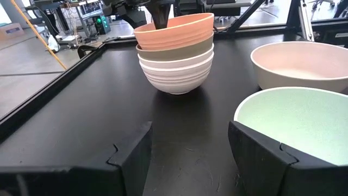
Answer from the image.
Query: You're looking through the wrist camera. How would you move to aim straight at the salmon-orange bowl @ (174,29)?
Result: 1.2 cm to the left, 6.3 cm up
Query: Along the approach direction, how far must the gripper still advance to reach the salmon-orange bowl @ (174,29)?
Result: 18.4 cm
